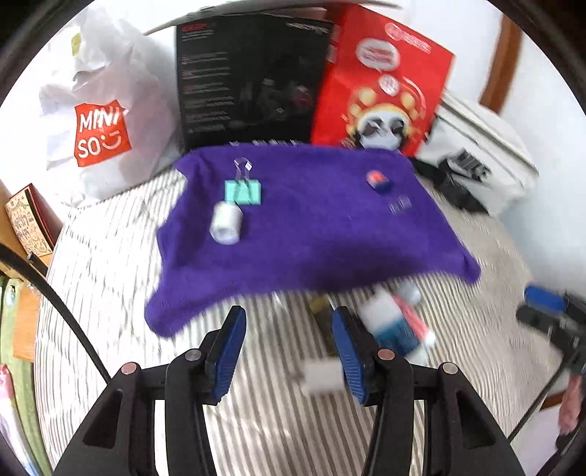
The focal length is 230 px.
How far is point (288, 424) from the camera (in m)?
0.142
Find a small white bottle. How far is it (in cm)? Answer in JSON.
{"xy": [226, 225], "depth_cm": 21.0}
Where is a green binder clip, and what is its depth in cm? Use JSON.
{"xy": [243, 192], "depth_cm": 25.8}
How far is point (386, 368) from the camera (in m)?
0.066
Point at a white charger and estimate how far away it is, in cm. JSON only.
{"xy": [322, 377], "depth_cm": 14.6}
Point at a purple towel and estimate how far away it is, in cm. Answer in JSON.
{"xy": [311, 238], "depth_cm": 24.5}
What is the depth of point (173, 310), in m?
0.162
